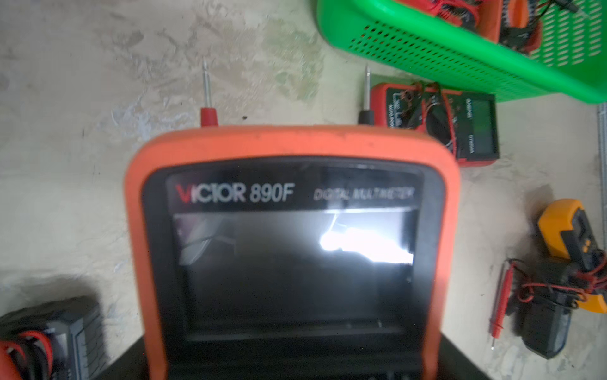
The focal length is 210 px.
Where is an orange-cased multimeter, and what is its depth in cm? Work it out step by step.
Position in the image: (281, 294)
Edges: (132, 253), (451, 253)
Apparent size = 451 - 132 = 319 px
Physical size ≈ 8.7 cm
Distance = focal length · physical size / apparent size = 210 · 8.7 / 319 = 5.7 cm
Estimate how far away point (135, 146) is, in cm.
18.8
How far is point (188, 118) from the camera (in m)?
0.20
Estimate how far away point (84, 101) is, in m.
0.18
